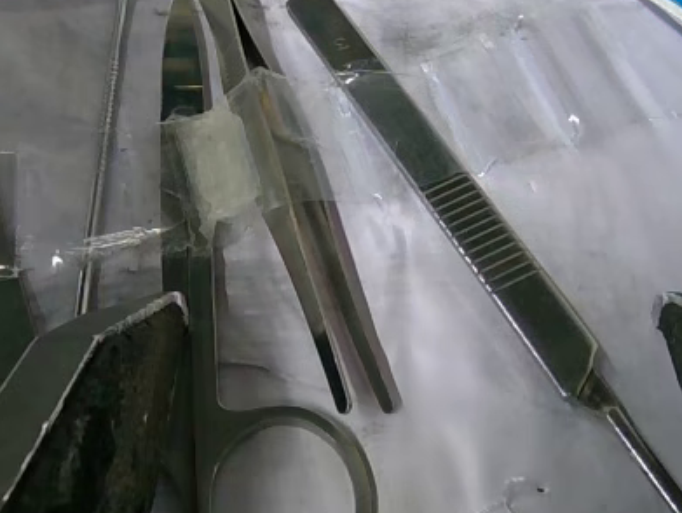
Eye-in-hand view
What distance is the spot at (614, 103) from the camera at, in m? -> 0.124 metres.
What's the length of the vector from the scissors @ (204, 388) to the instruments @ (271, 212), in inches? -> 1.2 inches.
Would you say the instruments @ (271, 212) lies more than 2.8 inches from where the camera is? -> Yep.
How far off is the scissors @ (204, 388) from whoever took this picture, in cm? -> 9.5 centimetres.
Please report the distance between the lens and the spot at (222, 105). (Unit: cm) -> 12.7 centimetres.
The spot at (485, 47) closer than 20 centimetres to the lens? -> Yep.
